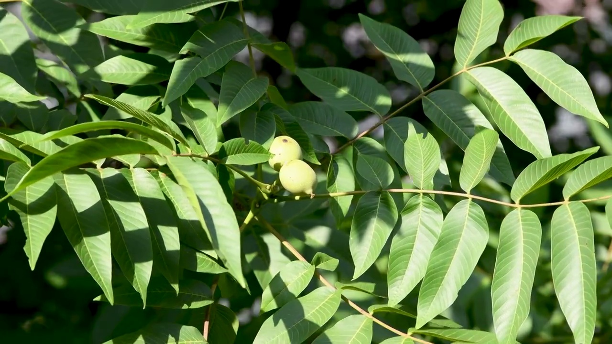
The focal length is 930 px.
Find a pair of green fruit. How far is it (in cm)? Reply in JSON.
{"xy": [292, 166], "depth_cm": 92.2}
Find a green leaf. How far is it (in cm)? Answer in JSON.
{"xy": [126, 228], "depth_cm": 84.3}
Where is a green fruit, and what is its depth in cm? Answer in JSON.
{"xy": [298, 177], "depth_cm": 92.1}
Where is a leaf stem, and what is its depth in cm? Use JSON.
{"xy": [413, 102], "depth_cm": 105.9}
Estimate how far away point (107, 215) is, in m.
0.852
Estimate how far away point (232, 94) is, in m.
0.961
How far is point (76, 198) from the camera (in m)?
0.833
